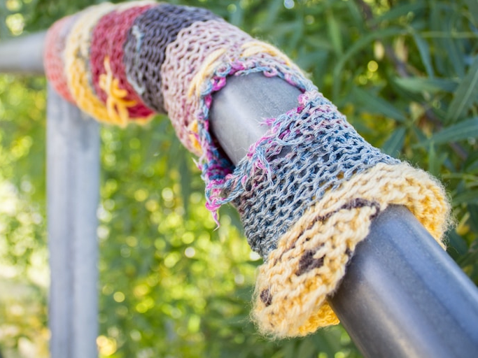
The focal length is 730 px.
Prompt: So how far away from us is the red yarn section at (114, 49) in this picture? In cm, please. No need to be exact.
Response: 44

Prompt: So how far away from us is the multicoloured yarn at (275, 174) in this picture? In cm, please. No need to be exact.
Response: 32

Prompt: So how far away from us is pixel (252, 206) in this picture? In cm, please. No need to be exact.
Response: 33

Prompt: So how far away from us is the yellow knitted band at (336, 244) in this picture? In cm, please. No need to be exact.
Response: 29

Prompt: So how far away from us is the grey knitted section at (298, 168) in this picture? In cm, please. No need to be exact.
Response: 31

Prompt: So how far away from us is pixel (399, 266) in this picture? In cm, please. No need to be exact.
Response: 27

